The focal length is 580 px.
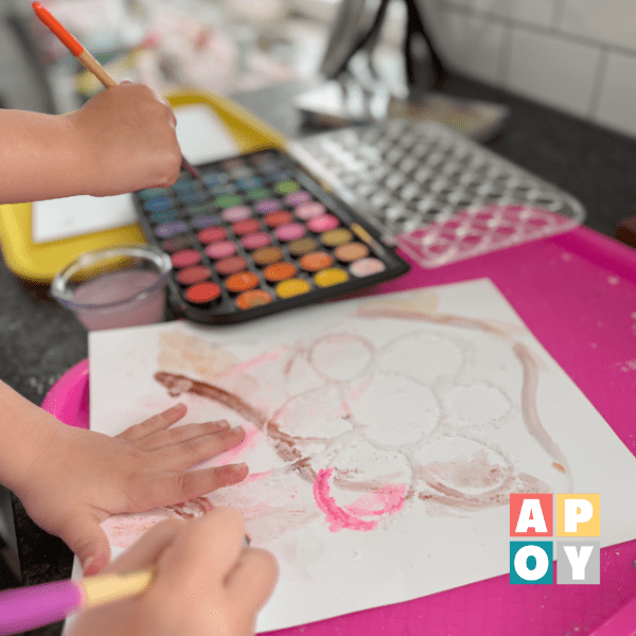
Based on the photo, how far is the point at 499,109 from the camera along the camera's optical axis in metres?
0.87

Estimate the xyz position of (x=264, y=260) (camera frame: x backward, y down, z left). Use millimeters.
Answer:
(-581, -58, 54)

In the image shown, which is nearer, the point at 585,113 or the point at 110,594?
the point at 110,594

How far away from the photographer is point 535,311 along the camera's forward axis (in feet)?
1.76

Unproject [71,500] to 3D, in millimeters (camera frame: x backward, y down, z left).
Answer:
(-375, 119, 160)

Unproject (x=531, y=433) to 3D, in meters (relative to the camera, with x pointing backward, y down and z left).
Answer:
(-0.42, 0.08, -0.15)

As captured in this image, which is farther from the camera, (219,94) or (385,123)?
(219,94)

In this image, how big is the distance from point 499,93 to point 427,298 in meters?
0.63

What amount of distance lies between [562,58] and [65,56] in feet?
3.44

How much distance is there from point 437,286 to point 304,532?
0.97 ft

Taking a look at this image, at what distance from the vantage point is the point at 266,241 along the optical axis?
1.99 feet

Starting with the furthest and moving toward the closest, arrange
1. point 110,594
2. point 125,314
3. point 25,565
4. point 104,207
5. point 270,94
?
point 270,94, point 104,207, point 125,314, point 25,565, point 110,594

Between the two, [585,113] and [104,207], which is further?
[585,113]

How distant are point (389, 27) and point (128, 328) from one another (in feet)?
3.32

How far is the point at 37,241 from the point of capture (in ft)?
2.25

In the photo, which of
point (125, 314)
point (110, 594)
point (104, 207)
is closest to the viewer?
point (110, 594)

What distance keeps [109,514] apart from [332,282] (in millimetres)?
279

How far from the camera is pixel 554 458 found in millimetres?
397

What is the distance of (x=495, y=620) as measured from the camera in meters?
0.32

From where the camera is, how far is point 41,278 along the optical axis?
0.63 meters

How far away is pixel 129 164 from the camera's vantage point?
40 centimetres

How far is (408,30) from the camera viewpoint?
1.00 m

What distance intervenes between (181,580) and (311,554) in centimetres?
12
